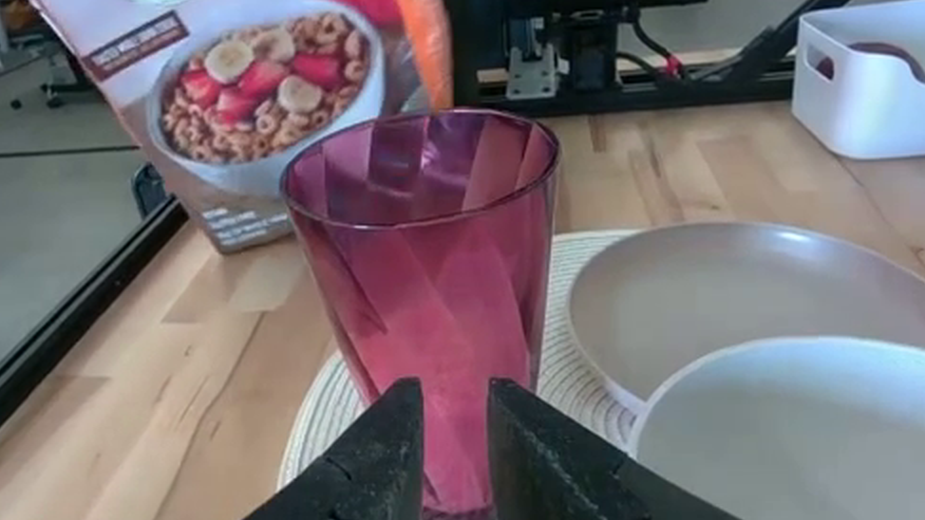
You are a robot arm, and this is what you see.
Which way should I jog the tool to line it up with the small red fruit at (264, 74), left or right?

Hmm, left.

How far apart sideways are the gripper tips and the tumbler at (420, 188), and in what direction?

About 0.2 cm left, I think.

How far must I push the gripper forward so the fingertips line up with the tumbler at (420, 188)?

Still 14.4 cm.

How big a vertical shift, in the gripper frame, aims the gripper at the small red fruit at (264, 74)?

That's 5.5 cm up, gripper frame.

